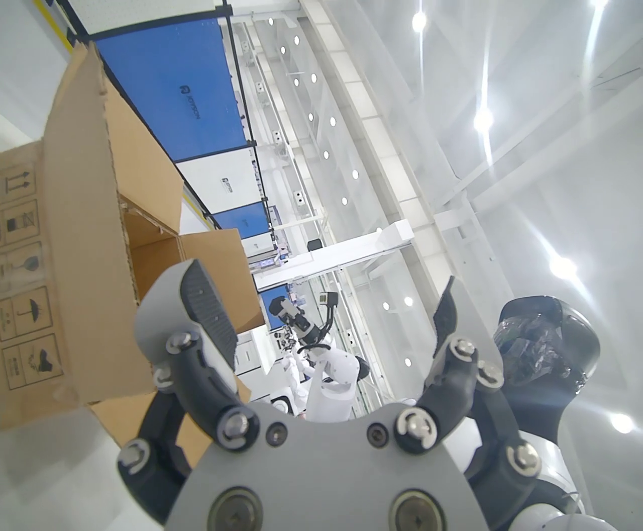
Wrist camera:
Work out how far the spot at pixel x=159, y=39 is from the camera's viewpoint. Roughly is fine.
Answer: 1.67 m
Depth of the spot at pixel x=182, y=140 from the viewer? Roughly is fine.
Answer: 2.56 m
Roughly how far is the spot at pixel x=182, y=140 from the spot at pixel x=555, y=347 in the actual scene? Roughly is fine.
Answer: 3.32 m
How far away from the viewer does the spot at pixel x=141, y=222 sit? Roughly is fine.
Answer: 0.38 m
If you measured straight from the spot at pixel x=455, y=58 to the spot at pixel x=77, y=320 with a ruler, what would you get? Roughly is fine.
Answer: 5.18 m
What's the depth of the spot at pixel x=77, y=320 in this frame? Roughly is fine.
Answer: 0.16 m
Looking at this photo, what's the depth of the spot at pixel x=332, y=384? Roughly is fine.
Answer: 0.58 m
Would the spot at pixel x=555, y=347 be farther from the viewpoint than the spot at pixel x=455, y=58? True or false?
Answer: False
